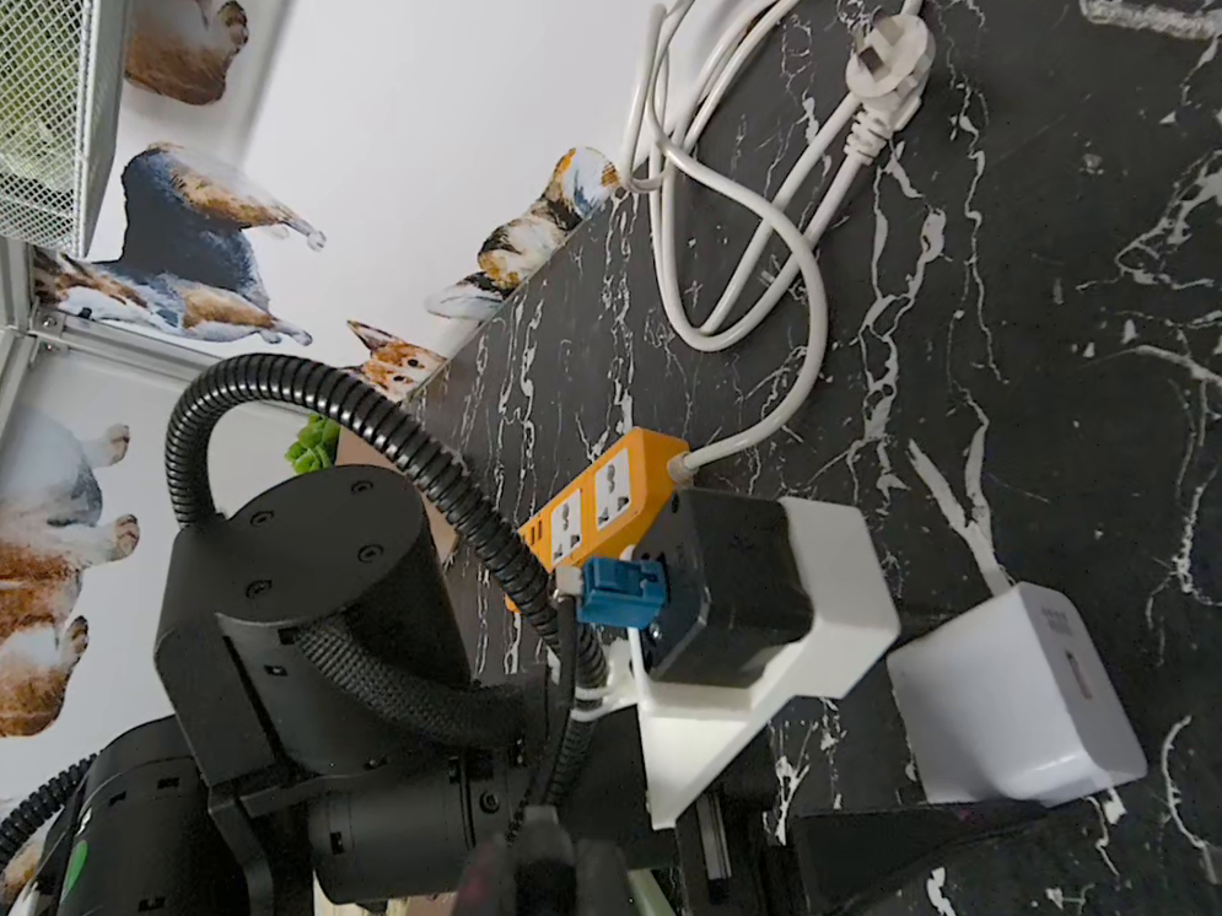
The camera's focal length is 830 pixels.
**Looking at the picture, what's the actual width of the white rectangular plastic charger block at [1006, 700]?
A) 92 mm
B) 56 mm
C) 34 mm**
B) 56 mm

**Let me know the depth of the white rectangular plastic charger block at [1006, 700].
A) 228 mm
B) 148 mm**
A) 228 mm

